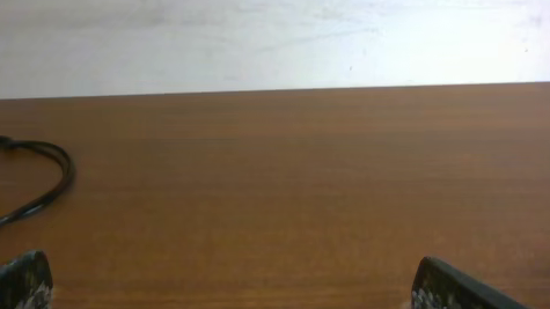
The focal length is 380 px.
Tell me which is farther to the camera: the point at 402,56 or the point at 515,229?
the point at 402,56

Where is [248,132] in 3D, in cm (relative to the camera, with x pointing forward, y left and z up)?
(50.7, 3.7, 3.0)

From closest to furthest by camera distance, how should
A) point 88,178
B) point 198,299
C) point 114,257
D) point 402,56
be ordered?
point 198,299 → point 114,257 → point 88,178 → point 402,56

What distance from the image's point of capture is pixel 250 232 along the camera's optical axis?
35.0cm

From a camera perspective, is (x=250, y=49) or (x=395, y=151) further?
(x=250, y=49)

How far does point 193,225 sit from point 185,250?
3.2cm

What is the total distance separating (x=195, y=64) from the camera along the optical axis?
597 mm

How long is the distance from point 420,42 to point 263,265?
44.9 cm

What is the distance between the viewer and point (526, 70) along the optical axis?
62.5cm

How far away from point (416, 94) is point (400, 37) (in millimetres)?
91

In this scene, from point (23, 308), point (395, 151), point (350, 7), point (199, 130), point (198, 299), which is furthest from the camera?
point (350, 7)

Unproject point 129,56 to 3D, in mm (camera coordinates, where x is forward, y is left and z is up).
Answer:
(585, 237, 160)

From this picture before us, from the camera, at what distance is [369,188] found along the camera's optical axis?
1.329ft

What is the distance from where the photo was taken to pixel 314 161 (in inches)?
17.61

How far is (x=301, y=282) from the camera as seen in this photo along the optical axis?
30.3cm

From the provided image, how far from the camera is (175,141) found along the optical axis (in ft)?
1.60

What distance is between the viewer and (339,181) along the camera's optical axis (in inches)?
16.32

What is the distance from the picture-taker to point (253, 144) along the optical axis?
0.48 metres

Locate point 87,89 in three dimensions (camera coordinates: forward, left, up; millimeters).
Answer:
(612, 321, 111)

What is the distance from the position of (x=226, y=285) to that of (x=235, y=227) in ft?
0.21

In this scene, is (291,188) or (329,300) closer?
(329,300)

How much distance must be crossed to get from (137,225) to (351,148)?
0.870 ft

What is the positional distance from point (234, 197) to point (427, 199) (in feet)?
0.63
